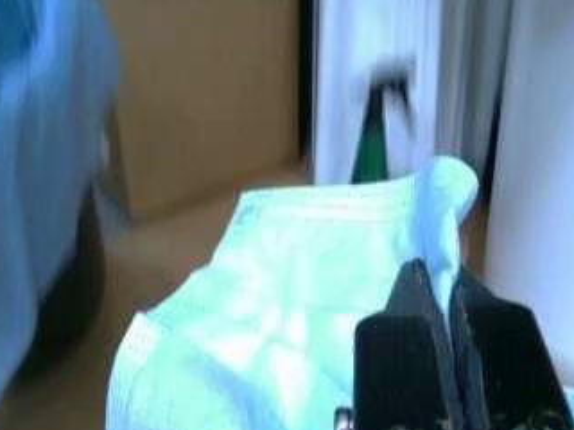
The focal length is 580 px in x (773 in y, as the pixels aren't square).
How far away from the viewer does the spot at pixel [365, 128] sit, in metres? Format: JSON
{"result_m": 0.814}
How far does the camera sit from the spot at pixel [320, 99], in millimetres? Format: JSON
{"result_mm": 912}
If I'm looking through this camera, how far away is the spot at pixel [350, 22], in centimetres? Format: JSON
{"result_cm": 86.9}
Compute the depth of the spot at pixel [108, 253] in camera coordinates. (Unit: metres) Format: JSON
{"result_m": 0.949}
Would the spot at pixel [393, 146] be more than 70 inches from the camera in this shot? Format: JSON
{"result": false}
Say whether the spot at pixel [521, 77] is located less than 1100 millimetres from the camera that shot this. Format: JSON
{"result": true}
